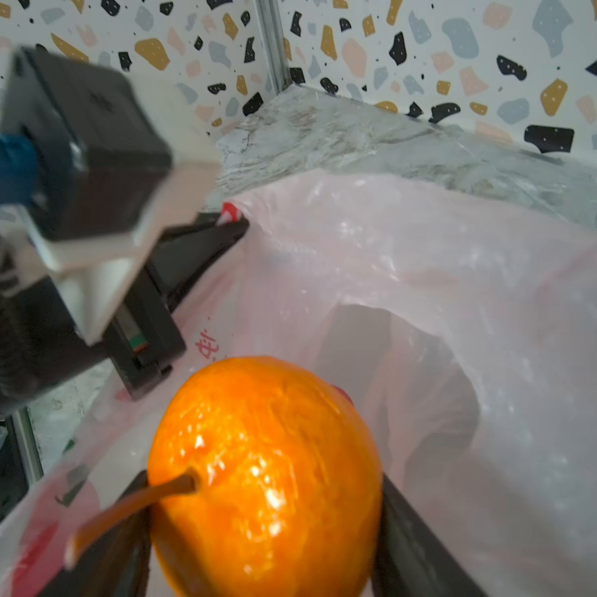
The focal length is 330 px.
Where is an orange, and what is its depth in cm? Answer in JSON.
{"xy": [275, 527], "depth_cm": 6.8}
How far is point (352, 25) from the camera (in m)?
0.56
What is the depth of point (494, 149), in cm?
46.8
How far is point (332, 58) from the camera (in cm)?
63.6
